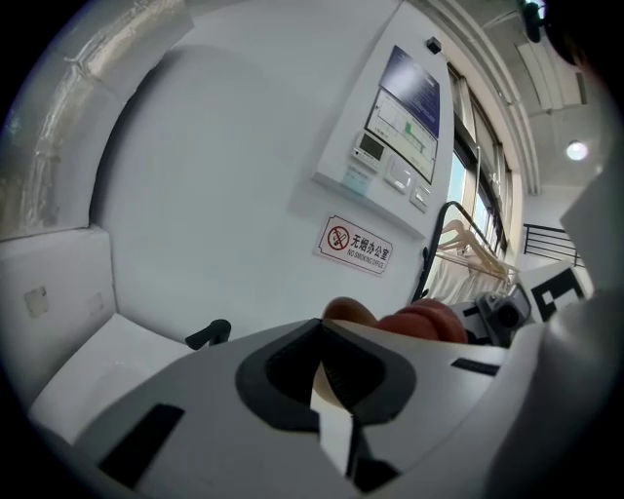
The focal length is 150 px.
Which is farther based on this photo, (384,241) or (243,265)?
(384,241)

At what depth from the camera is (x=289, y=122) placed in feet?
1.013

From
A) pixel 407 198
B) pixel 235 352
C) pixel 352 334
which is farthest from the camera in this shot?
pixel 407 198

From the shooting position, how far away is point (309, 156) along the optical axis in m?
0.340

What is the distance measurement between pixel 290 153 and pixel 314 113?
14.6 centimetres

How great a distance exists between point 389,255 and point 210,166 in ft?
1.864

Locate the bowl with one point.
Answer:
[347,311]

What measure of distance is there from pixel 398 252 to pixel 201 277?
59.1cm

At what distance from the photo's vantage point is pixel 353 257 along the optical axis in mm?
420

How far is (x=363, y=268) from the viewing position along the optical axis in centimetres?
43.7

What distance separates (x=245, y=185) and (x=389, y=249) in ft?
1.500

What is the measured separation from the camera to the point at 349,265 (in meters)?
0.422

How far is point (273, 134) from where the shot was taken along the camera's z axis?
0.306 m

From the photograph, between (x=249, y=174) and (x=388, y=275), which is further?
(x=388, y=275)

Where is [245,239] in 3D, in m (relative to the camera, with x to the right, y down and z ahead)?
(-0.168, -0.023, 0.332)

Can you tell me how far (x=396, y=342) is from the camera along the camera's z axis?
67 mm

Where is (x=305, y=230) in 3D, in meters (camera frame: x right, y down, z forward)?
(-0.025, -0.046, 0.370)

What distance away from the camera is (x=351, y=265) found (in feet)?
1.389
